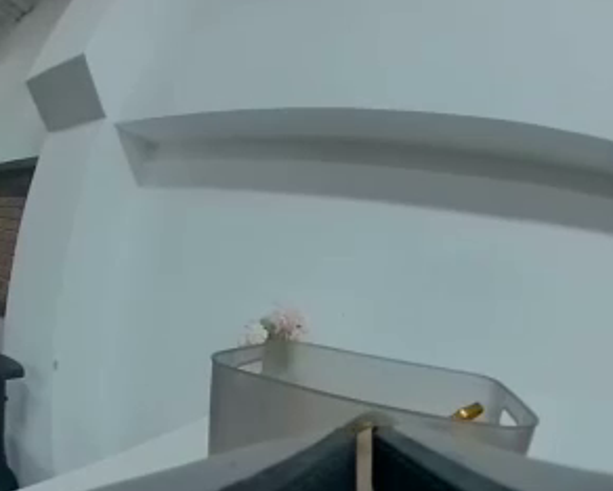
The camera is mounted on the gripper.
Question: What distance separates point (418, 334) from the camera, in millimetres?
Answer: 663mm

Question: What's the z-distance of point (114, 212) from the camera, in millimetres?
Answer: 957mm

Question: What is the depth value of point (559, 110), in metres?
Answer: 0.500m

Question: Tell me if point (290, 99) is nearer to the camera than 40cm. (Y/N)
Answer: N

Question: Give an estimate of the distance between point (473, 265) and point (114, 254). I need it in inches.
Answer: 40.9in

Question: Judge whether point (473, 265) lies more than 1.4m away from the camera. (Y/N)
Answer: N

